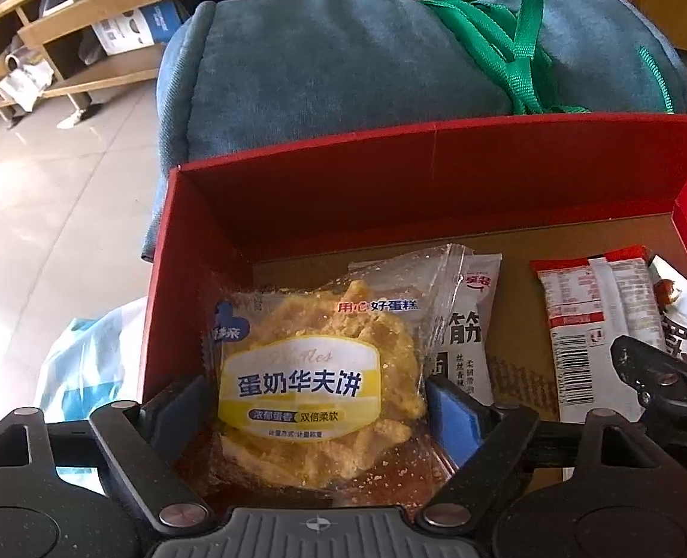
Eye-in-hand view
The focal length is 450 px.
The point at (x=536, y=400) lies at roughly 17.7cm from the camera.
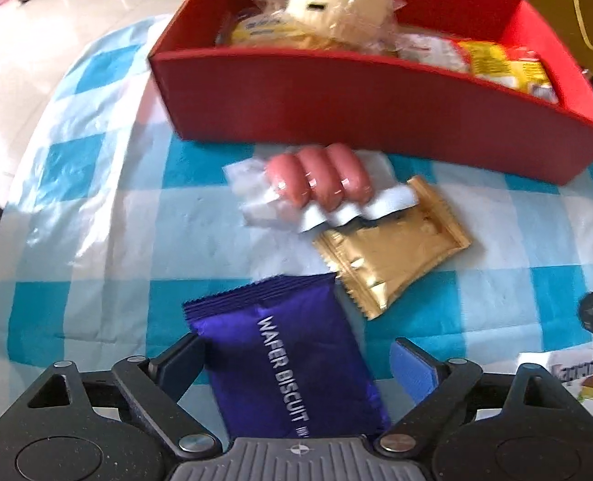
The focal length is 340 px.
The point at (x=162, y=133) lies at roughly 20.5cm from the camera.
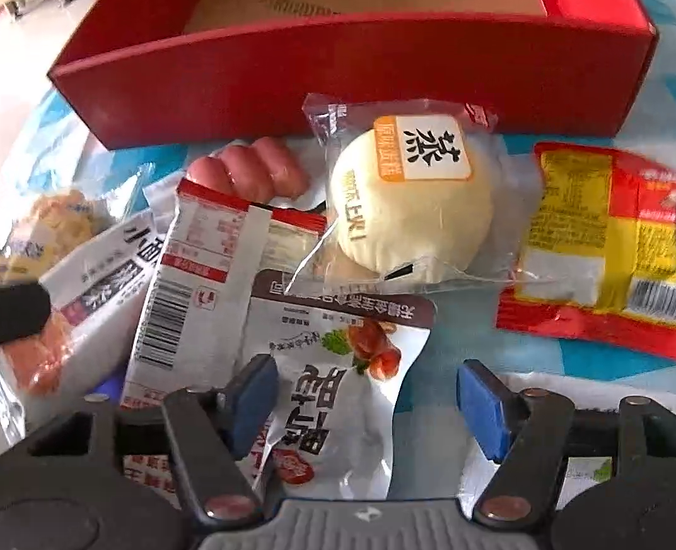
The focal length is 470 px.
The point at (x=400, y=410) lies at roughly 16.1cm from the camera.
